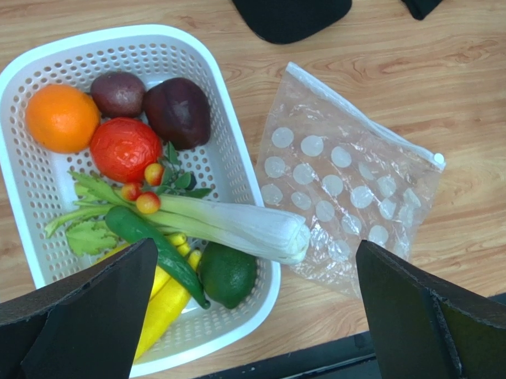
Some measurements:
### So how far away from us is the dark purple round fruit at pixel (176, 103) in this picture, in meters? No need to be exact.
Maybe 0.40 meters.

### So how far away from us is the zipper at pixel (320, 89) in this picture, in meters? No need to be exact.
Maybe 0.50 meters.

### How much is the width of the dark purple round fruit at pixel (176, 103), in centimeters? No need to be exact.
Approximately 7 centimeters.

